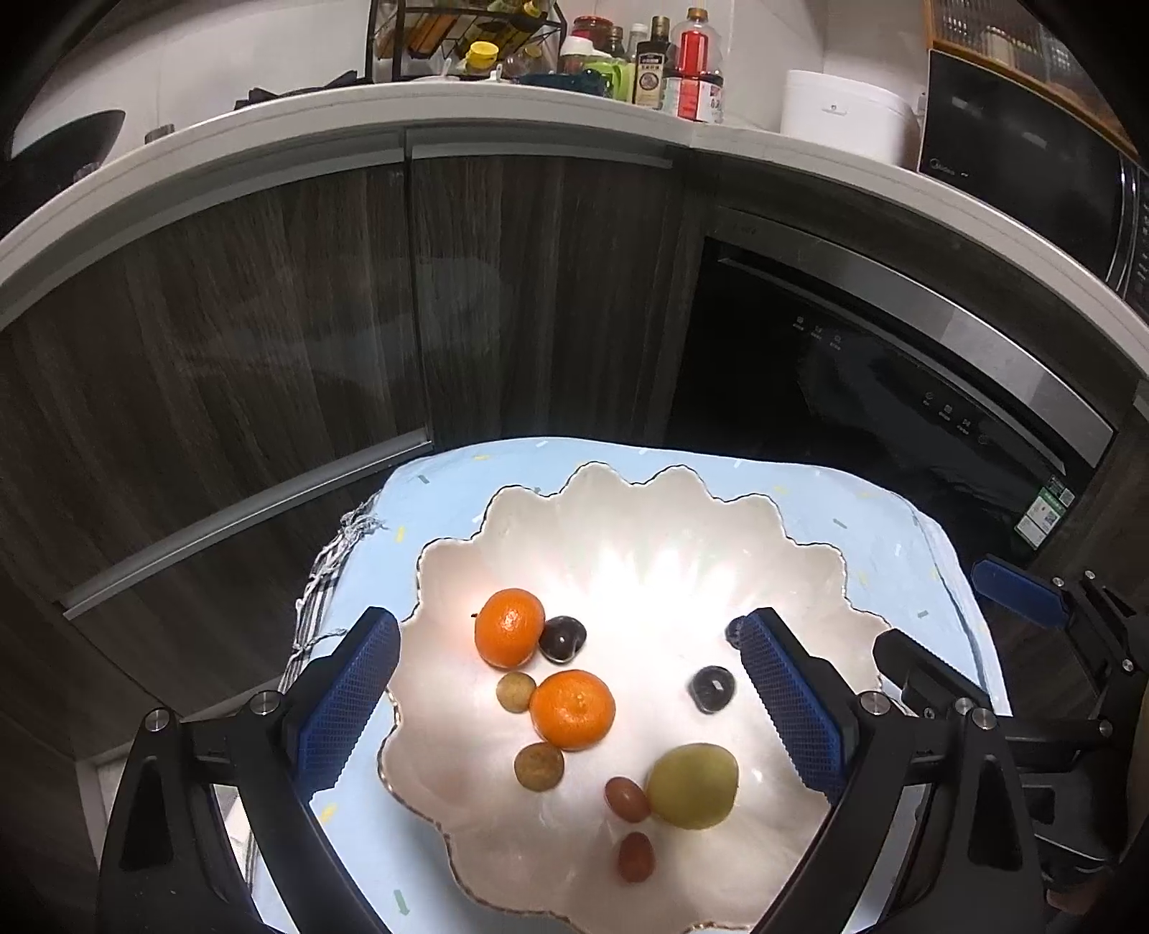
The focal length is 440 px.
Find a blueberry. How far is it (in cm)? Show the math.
Pixel: (560, 640)
Opposite edges: (550, 661), (572, 617)
Apparent span = √((572 - 550)² + (661 - 617)²) = 49 px
Physical span ≈ 2.9 cm
Distance = focal length × physical span / apparent span = 440 × 2.9 / 49 = 26.0 cm
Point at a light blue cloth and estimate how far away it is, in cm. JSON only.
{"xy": [903, 569], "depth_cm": 31.3}
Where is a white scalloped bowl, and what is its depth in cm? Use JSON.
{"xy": [656, 562], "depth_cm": 29.6}
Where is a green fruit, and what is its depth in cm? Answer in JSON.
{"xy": [691, 786], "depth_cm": 16.2}
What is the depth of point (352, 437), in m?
0.447
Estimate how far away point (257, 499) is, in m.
0.403
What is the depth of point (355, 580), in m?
0.282
